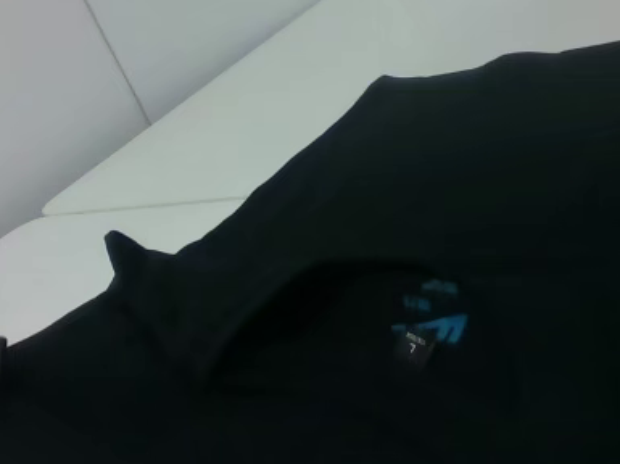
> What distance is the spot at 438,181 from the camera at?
The spot at 438,181 is at a depth of 54.1 centimeters.
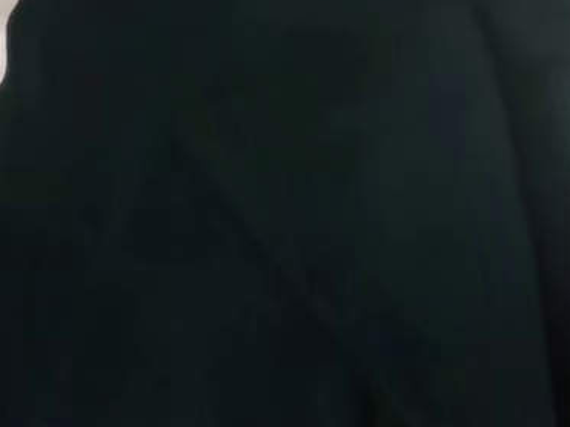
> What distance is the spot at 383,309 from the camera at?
The spot at 383,309 is at a depth of 22.4 centimeters.
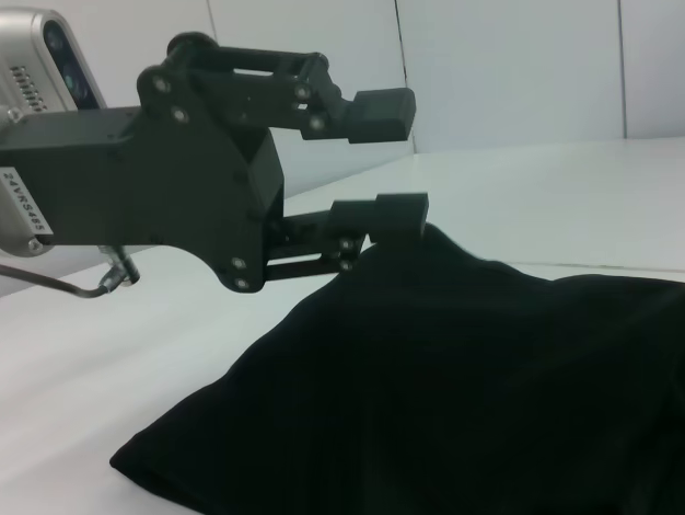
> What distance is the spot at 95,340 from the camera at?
The spot at 95,340 is at a depth of 55.0 centimeters.
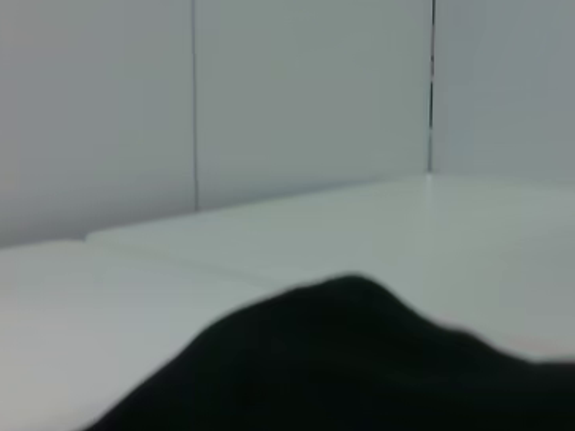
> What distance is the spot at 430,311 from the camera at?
The spot at 430,311 is at a depth of 66.5 centimeters.
